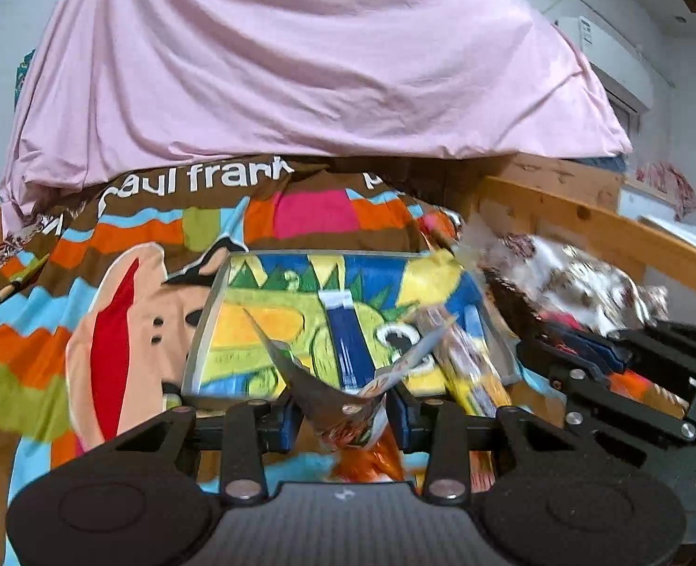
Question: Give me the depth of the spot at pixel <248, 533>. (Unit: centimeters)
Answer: Around 4 cm.

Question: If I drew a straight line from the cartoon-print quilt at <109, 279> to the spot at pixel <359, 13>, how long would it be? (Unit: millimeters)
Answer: Around 705 mm.

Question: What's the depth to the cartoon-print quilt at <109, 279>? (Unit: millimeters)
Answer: Around 403 mm.

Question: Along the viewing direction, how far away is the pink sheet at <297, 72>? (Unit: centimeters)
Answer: Around 62 cm.

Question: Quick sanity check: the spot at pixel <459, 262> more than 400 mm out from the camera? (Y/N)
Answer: Y.

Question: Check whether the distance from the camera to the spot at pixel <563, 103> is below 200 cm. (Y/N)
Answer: Y.

